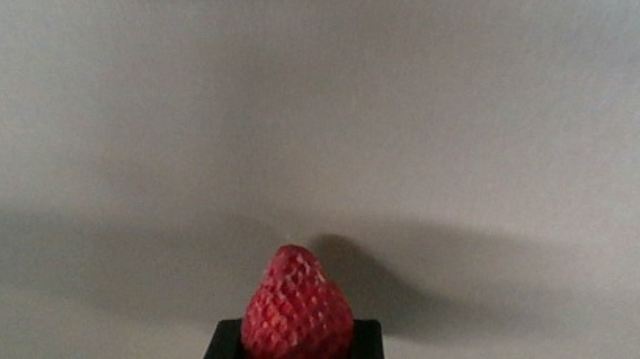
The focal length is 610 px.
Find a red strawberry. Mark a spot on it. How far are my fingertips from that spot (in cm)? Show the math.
Where the fingertips would meet: pixel (299, 356), depth ~ 16.4 cm
Red strawberry: pixel (298, 317), depth ~ 14.1 cm
Forward = object depth - fingertip depth = 14.1 - 16.4 = -2.3 cm
Right of the fingertips ~ 0.1 cm
Down from the fingertips ~ -1.7 cm
Straight-line distance = sqrt(forward**2 + right**2 + down**2) = sqrt((-2.3)**2 + 0.1**2 + (-1.7)**2) = 2.9 cm
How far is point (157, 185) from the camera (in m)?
0.16
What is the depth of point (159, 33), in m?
0.14
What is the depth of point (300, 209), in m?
0.15
